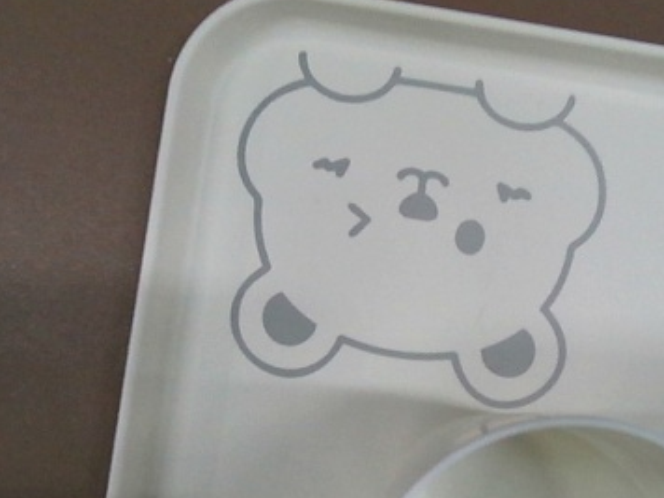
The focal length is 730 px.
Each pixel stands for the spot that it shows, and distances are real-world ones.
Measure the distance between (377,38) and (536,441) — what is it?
0.121 metres

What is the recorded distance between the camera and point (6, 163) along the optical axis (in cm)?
21.7

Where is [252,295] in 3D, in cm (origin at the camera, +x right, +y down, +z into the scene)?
(-2.1, 1.3, 20.5)

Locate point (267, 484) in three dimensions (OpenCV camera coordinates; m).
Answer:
(-0.018, 0.065, 0.199)

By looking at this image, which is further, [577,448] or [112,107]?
[112,107]

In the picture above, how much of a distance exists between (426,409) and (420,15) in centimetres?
10.8

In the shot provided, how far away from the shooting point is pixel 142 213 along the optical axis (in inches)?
8.37

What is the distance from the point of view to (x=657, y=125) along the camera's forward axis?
0.657ft

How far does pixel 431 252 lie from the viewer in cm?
20.2

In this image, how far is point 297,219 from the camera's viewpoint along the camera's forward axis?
0.675 ft

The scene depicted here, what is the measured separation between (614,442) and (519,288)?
5.3 centimetres

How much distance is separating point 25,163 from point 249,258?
0.069 m

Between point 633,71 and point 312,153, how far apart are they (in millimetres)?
93

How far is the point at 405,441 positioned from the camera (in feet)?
0.647

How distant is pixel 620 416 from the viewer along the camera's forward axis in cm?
19.3

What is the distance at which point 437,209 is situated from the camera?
20.3 cm

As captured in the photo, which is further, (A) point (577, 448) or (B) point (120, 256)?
(B) point (120, 256)

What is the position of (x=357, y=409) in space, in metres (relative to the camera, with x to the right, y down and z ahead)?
(0.007, 0.045, 0.199)

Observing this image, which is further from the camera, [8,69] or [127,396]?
[8,69]

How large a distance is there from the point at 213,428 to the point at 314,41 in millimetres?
111

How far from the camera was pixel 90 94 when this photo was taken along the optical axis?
217mm
